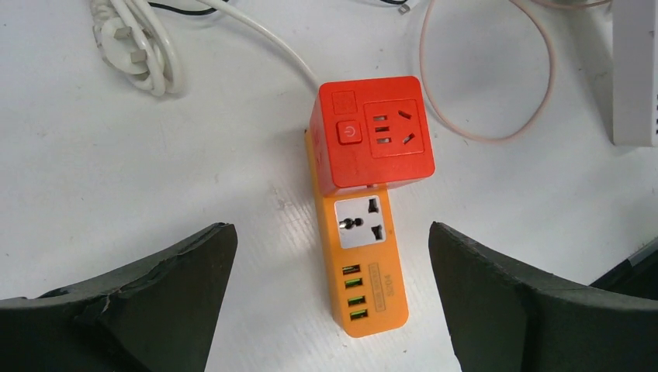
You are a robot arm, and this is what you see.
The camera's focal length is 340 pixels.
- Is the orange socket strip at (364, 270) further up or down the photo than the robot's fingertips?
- down
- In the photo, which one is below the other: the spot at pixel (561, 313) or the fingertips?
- the spot at pixel (561, 313)
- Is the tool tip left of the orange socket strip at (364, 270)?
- yes
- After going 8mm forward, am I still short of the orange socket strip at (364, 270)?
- yes
